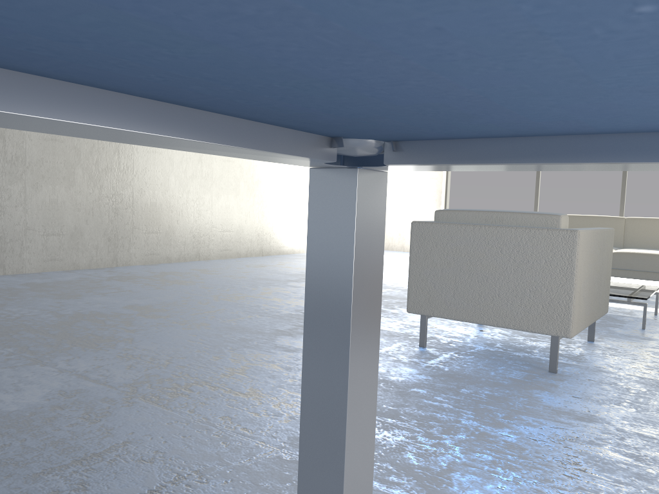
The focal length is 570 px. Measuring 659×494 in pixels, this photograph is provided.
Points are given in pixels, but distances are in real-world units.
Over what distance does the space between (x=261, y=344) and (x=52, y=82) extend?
2.20 m

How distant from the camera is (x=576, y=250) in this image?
226 cm

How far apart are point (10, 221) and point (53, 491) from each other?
3.83 metres

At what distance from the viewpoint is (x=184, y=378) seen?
208 cm

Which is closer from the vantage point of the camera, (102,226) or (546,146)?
(546,146)

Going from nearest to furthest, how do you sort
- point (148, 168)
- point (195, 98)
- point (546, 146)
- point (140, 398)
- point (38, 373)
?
1. point (195, 98)
2. point (546, 146)
3. point (140, 398)
4. point (38, 373)
5. point (148, 168)

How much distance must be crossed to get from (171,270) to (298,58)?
5.01 meters

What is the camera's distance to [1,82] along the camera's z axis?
47 cm

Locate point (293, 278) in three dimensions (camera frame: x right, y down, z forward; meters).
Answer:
(-0.31, 0.28, 4.97)

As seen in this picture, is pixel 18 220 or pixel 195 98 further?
pixel 18 220

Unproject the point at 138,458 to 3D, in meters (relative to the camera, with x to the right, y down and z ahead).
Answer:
(-0.48, 0.53, 1.43)

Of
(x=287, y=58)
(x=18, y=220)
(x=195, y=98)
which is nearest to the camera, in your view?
(x=287, y=58)

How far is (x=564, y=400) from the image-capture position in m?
2.01

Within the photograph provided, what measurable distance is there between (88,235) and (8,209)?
2.35 feet

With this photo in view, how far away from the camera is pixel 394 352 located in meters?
2.58

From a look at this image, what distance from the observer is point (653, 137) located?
2.22ft

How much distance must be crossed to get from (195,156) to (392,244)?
3.69m

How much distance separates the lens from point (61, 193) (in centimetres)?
481

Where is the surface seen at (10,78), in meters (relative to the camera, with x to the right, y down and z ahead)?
(-0.27, -0.14, 0.48)

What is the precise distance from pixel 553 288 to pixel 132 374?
5.50ft

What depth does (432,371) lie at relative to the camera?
2.30 meters

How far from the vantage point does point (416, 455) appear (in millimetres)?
1513

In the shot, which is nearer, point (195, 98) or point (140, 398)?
point (195, 98)
